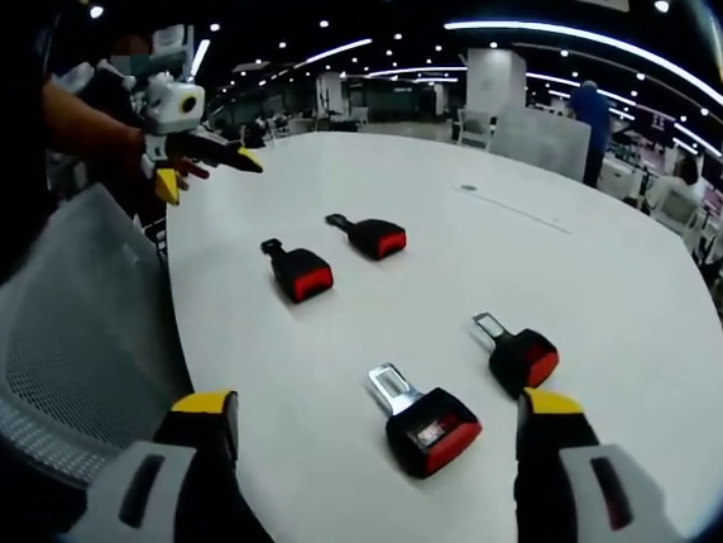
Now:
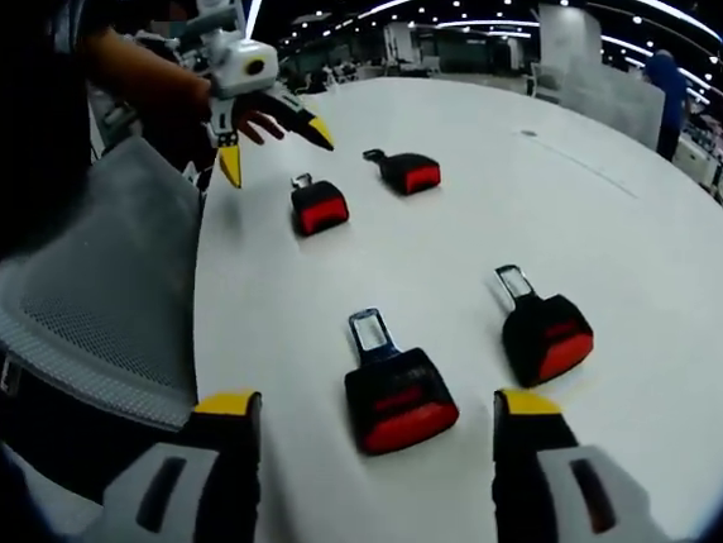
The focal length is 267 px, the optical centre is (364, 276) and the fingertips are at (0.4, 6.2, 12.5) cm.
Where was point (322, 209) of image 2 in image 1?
[311, 278]
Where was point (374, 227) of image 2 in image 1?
[356, 291]
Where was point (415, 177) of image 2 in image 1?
[386, 244]
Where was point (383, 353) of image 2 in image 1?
[410, 397]
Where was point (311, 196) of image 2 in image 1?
[296, 266]
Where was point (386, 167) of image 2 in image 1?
[353, 233]
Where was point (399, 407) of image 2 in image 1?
[442, 431]
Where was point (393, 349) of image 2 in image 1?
[417, 393]
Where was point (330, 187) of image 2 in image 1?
[312, 256]
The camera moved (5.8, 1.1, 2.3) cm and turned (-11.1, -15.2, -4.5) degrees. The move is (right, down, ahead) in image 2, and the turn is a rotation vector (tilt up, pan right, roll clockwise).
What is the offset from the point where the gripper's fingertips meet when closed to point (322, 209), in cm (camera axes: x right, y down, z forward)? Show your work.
Match in image 1: (311, 278)
Lens distortion: small
Without the rotation = (311, 278) rotated by (11.1, 15.2, 4.5) degrees = (384, 224)
Disparity in x = 384 − 322 = 62 px
Pixels from centre = 384 − 364 = 20 px
Depth = (focal length × move right − pixels from centre × move ahead) / disparity = (267 × 5.8 − 20 × 2.3) / 62 = (1548.6 − 46) / 62 = 1502.6 / 62 = 24.2 cm
Right of the camera ≈ -3.9 cm
Down from the camera ≈ -6.2 cm
From the fingertips = (right, down, depth) − fingertips = (-3.9, -6.2, 24.2) − (0.4, 6.2, 12.5) = (-4.3, -12.4, 11.7) cm
Would the fingertips close on that exact spot? no
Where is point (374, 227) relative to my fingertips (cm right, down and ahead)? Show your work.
Match in image 1: (356, 291)
Lens distortion: small
Without the rotation = (356, 291) rotated by (11.1, 15.2, 4.5) degrees = (429, 241)
Disparity in x = 429 − 374 = 55 px
Pixels from centre = 429 − 364 = 65 px
Depth = (focal length × move right − pixels from centre × move ahead) / disparity = (267 × 5.8 − 65 × 2.3) / 55 = (1548.6 − 149.5) / 55 = 1399.1 / 55 = 25.4 cm
Right of the camera = (x − centre x) × depth / focal length = (374 − 364) × 25.4 / 267 = 1.0 cm
Down from the camera = (y − centre y) × depth / focal length = (227 − 276) × 25.4 / 267 = -4.7 cm
From the fingertips = (right, down, depth) − fingertips = (1.0, -4.7, 25.4) − (0.4, 6.2, 12.5) = (0.6, -10.9, 12.9) cm
Would the fingertips close on that exact spot? no
